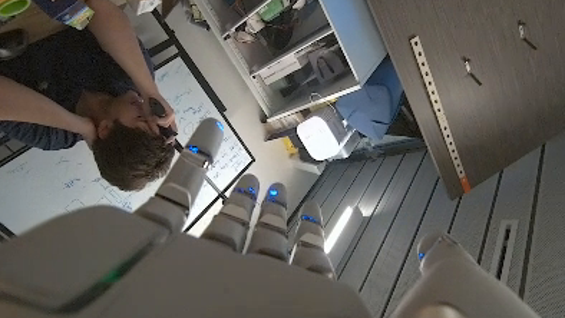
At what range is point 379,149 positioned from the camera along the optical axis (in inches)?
98.06

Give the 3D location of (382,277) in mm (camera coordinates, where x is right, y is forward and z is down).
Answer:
(539, 1609, 588)

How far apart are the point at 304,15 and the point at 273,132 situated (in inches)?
32.98

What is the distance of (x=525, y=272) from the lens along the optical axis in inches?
43.81

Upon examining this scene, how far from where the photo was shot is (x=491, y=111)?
55.15 inches

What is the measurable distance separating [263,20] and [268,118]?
0.60 m

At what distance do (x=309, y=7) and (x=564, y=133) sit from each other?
60.80 inches

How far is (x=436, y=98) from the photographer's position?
1395 mm

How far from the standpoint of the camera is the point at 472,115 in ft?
4.63

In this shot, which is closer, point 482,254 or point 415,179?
point 482,254

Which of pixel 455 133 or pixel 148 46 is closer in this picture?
pixel 455 133

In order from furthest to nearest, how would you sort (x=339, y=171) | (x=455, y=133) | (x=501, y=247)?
(x=339, y=171) > (x=455, y=133) > (x=501, y=247)

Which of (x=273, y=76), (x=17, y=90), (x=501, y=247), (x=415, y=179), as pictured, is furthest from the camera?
(x=273, y=76)

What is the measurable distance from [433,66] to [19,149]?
5.906 feet

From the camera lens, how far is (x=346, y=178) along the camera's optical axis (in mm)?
2519

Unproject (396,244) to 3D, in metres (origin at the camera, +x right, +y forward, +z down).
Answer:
(0.651, 1.700, 0.448)

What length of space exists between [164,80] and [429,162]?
1697 millimetres

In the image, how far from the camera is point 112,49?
3.207 ft

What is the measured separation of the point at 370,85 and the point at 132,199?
1.39 m

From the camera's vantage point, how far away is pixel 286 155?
260.3 cm

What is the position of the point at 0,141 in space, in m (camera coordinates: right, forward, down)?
(-1.115, 1.492, -0.058)

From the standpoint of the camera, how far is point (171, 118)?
1.04 m

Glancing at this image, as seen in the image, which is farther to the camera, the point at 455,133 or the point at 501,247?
the point at 455,133
